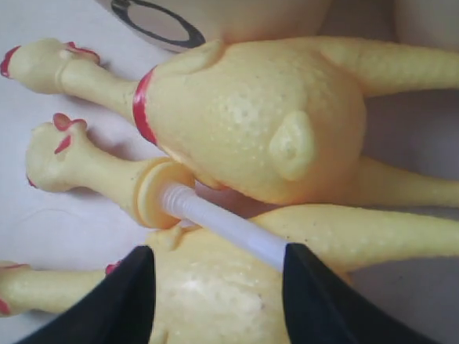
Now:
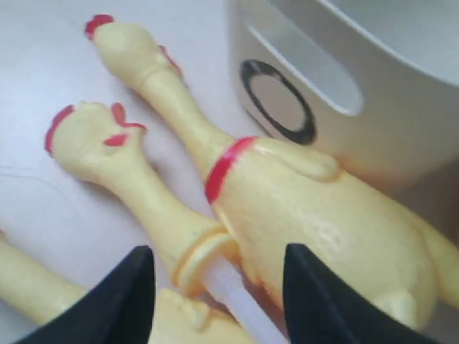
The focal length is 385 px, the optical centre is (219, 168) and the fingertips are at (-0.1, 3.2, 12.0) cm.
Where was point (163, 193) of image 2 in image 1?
[108, 162]
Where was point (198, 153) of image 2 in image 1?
[123, 112]
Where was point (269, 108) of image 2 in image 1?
[161, 34]
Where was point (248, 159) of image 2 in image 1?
[153, 90]
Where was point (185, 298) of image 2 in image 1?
[158, 232]
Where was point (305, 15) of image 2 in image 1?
out of view
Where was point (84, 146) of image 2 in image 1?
[43, 164]
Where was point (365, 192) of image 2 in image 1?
[249, 50]
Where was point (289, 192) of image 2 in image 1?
[188, 95]
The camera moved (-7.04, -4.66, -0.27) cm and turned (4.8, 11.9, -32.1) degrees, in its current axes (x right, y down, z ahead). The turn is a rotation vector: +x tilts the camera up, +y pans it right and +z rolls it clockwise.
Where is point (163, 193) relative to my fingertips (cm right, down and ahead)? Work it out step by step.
In image 1: (108, 162)
Lens distortion: small
Corrected for the turn = (108, 162) rotated by (-4.8, -11.9, 32.1) degrees = (33, 108)
Parallax in x = 33 - 163 = -130 px
Pixels from centre = 33 - 219 = -186 px
Depth = (focal length · move right - pixels from centre · move ahead) / parallax = (385 · (-7.04) - (-186) · (-0.27)) / (-130) = (-2710.4 - 50.22) / (-130) = -2760.62 / (-130) = 21.2 cm
Right of the camera = (x - centre x) · depth / focal length = (163 - 219) · 21.2 / 385 = -3.1 cm
Down from the camera = (y - centre y) · depth / focal length = (193 - 168) · 21.2 / 385 = 1.4 cm
From the fingertips = (right, down, depth) - fingertips = (-3.1, 1.4, 21.2) - (-0.1, 3.2, 12.0) = (-3.0, -1.8, 9.2) cm
Between the fingers? no
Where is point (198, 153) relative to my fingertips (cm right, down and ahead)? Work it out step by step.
In image 1: (123, 112)
Lens distortion: small
Corrected for the turn = (123, 112) rotated by (-4.8, -11.9, 32.1) degrees = (78, 73)
Parallax in x = 78 - 198 = -120 px
Pixels from centre = 78 - 219 = -141 px
Depth = (focal length · move right - pixels from centre · move ahead) / parallax = (385 · (-7.04) - (-141) · (-0.27)) / (-120) = (-2710.4 - 38.07) / (-120) = -2748.47 / (-120) = 22.9 cm
Right of the camera = (x - centre x) · depth / focal length = (198 - 219) · 22.9 / 385 = -1.2 cm
Down from the camera = (y - centre y) · depth / focal length = (153 - 168) · 22.9 / 385 = -0.9 cm
From the fingertips = (right, down, depth) - fingertips = (-1.2, -0.9, 22.9) - (-0.1, 3.2, 12.0) = (-1.1, -4.1, 10.9) cm
Between the fingers? no
